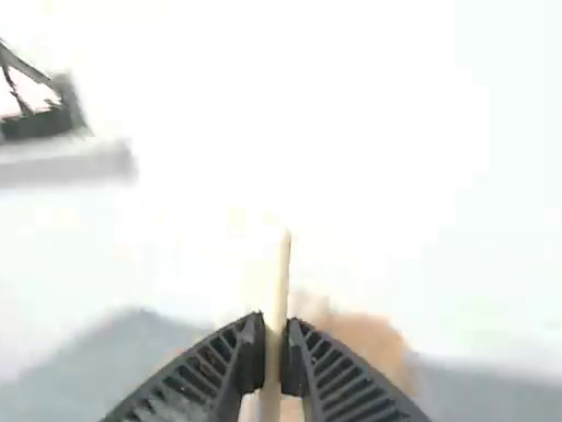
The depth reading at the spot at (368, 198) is 517 millimetres.
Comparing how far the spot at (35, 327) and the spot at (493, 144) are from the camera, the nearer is the spot at (493, 144).
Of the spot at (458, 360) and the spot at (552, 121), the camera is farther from the spot at (458, 360).
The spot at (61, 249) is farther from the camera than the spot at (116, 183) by 127 millimetres.
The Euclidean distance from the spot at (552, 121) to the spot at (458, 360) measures 254 millimetres.
